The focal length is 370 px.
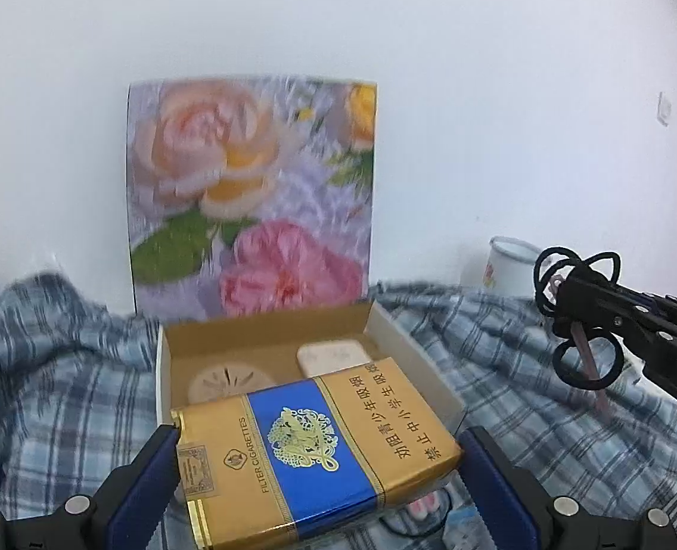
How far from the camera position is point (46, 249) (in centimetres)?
36.5

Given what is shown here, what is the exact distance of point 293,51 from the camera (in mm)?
389

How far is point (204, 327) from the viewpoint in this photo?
34.3cm

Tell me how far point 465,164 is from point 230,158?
1.158 feet

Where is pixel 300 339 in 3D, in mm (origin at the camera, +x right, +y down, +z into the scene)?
(-41, 70, 392)

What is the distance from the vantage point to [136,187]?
364 millimetres

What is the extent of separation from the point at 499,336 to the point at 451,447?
35.2cm

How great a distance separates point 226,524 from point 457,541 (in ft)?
0.625

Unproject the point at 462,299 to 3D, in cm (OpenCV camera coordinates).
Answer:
(16.5, 2.9, 46.6)

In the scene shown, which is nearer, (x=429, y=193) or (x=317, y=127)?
(x=317, y=127)

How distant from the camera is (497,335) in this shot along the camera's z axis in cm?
41.2

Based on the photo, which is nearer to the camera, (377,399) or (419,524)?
(377,399)

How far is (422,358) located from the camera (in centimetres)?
33.1

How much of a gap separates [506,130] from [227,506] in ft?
2.071

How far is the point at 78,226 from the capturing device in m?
0.375

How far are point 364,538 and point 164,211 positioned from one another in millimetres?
377

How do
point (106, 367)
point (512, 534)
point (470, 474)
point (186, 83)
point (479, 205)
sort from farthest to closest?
point (479, 205) > point (186, 83) > point (106, 367) > point (470, 474) > point (512, 534)

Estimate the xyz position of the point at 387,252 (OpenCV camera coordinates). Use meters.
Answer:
(0.073, -0.035, 0.551)

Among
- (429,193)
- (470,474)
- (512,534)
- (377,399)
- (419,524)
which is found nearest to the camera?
(512,534)

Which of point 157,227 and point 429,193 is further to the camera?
point 429,193

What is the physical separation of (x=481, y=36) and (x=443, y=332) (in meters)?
0.458

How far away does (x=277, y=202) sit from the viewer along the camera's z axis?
413mm

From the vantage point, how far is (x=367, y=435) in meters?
0.102
